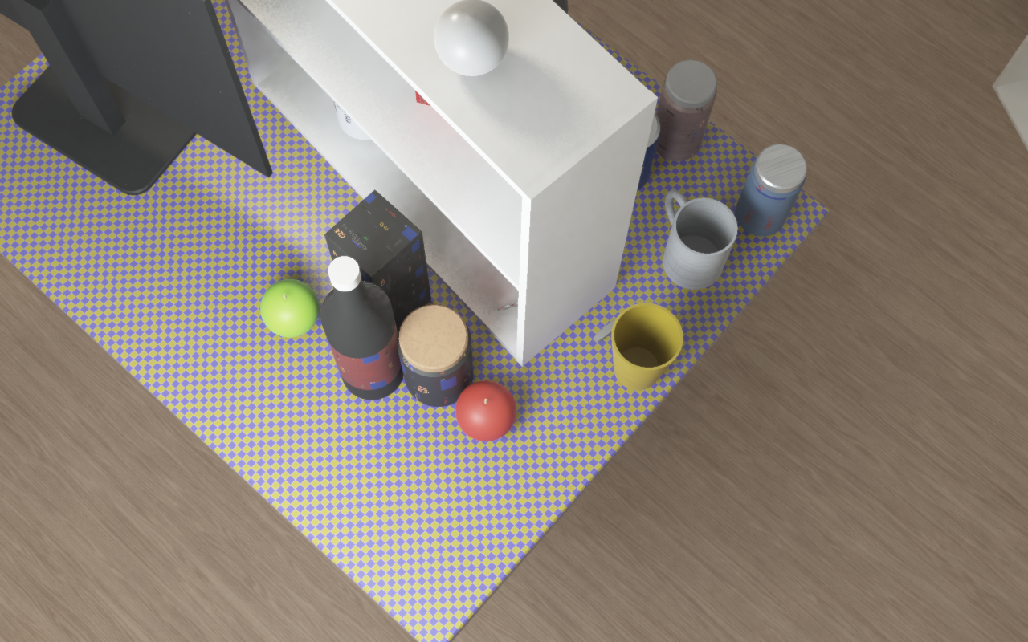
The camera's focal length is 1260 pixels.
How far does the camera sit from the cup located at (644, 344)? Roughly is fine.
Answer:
Around 150 centimetres.
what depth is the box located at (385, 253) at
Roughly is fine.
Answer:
Around 134 centimetres.
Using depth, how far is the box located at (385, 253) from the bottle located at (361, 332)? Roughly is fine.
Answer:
Around 10 centimetres.
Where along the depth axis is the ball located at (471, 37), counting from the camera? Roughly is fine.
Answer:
Around 108 centimetres.
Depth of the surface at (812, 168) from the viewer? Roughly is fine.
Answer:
Around 245 centimetres.
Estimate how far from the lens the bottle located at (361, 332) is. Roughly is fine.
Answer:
Around 130 centimetres.
